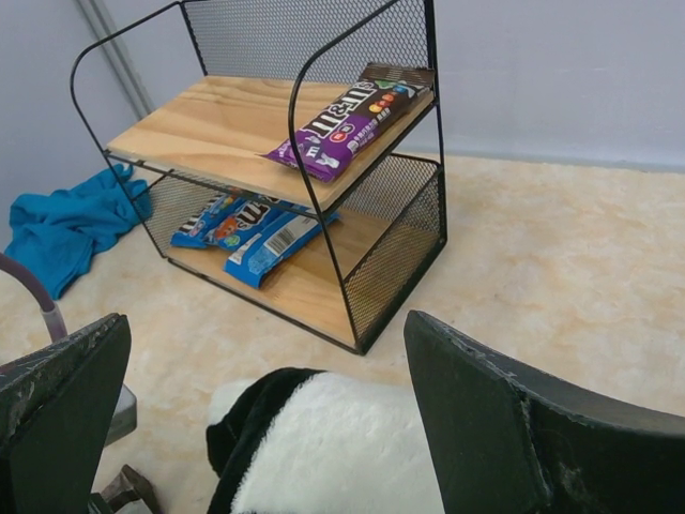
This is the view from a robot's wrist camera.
[request] Would the gripper have to move left or right to meet the purple candy bag at (387, 90)?
(A) left
(B) right
[reply] (B) right
[request] By how much should the gripper move forward to bring its tips level with the purple candy bag at (387, 90)?
(A) 70.5cm
(B) 23.8cm
(C) 13.9cm
(D) 41.0cm
[reply] (B) 23.8cm
